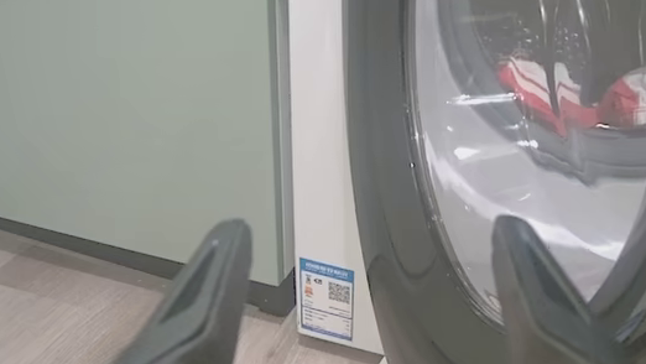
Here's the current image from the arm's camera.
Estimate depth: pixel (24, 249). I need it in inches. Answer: 40.7 in
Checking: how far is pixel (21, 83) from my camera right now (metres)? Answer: 0.789 m
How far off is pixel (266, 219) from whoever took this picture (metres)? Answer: 0.737 m
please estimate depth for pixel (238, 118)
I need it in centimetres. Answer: 68.2 cm
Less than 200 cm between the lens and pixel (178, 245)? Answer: yes
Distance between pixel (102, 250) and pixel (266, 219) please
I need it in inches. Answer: 12.7 in
